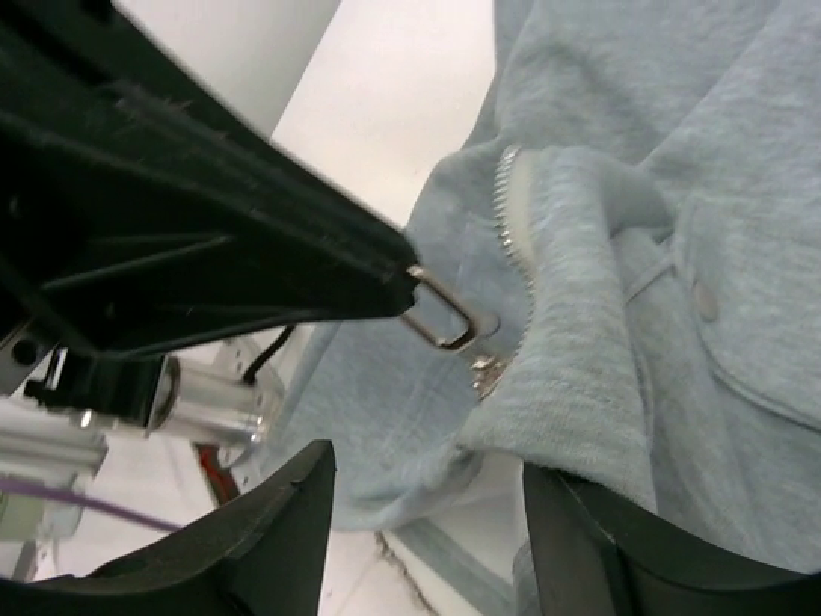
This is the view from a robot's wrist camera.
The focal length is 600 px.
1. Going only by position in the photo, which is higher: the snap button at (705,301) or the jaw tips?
In the photo, the snap button at (705,301) appears higher than the jaw tips.
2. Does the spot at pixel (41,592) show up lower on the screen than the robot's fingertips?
Yes.
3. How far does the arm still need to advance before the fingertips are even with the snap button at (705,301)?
About 9.1 cm, forward only.
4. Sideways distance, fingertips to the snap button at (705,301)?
10.8 cm right, approximately.
